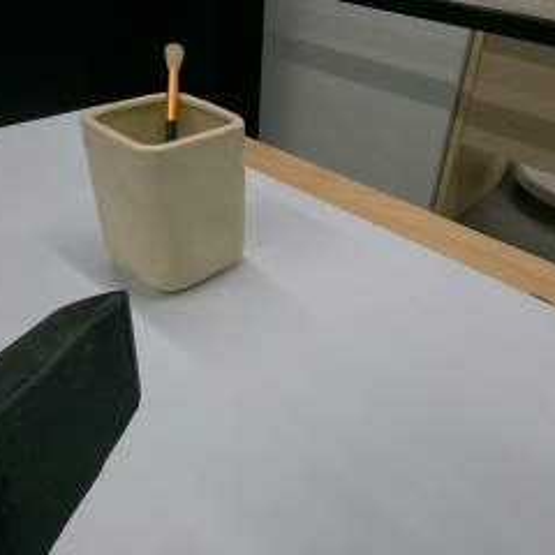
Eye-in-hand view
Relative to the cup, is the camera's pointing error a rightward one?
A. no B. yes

B

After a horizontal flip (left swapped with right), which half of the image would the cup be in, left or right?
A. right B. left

A

